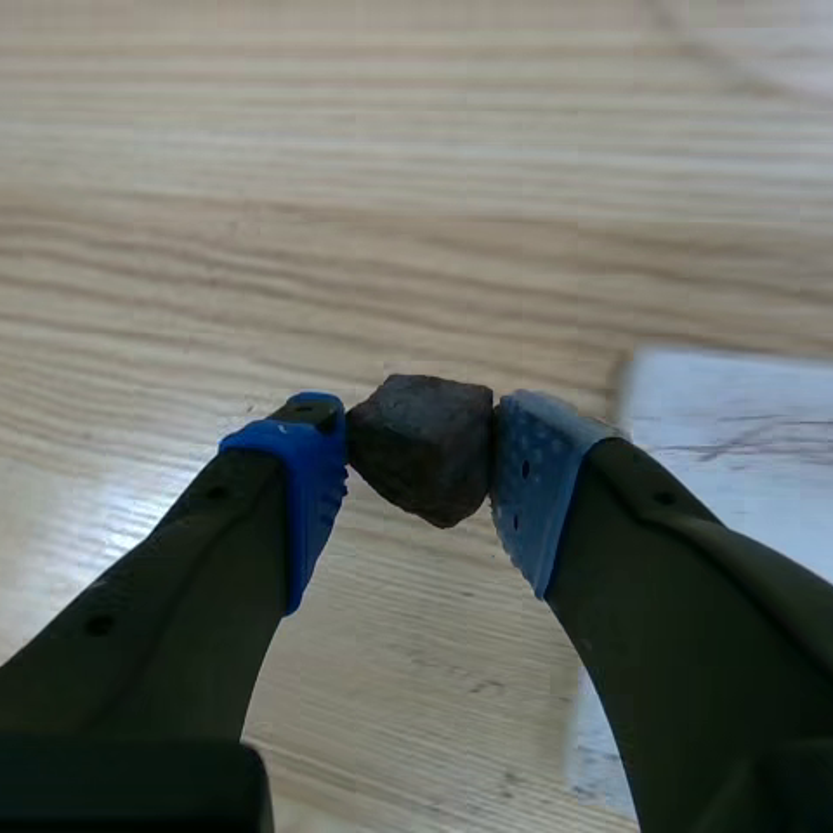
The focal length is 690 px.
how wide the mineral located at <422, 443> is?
About 2.9 centimeters
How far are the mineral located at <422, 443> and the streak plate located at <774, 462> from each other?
About 6.3 centimeters
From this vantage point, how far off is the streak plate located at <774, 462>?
About 12.1 centimeters
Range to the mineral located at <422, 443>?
About 12.7 centimeters
